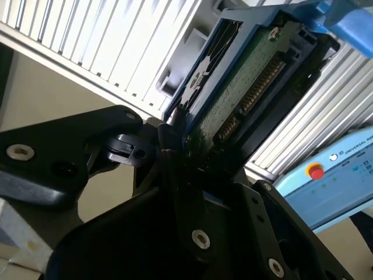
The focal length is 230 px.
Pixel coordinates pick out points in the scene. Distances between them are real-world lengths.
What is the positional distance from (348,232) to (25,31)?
2403 mm

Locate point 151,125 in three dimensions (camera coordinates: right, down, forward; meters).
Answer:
(-0.019, -0.008, 0.130)

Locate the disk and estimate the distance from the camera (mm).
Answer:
(244, 82), 103 mm

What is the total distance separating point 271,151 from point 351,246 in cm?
207.5

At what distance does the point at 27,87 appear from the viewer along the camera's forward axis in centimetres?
131.2

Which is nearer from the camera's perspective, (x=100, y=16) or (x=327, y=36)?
(x=327, y=36)

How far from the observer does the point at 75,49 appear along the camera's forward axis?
1.481ft

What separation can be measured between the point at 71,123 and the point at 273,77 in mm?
82

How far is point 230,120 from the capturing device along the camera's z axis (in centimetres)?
10.3

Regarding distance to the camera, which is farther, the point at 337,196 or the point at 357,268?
the point at 357,268

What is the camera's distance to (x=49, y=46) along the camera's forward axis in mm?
449

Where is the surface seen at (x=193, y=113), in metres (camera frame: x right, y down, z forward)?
(0.005, -0.015, 0.138)

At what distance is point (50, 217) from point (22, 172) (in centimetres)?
1.5

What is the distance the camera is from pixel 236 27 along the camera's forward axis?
0.460 feet

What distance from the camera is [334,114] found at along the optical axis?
49.1 cm

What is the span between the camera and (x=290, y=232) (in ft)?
0.32

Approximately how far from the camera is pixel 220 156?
107mm
